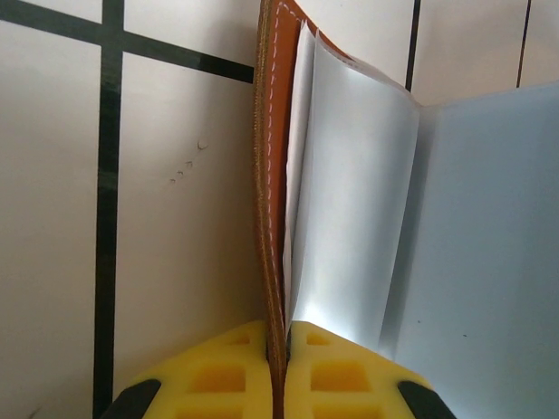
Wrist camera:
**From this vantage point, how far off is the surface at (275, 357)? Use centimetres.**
7cm.

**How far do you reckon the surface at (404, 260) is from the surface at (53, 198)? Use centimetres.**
11cm.

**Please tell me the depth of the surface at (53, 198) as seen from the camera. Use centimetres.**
6cm.

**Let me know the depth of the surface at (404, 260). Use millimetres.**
128mm.

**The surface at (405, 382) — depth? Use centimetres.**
6cm.

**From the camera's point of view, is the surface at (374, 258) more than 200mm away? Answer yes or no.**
No.

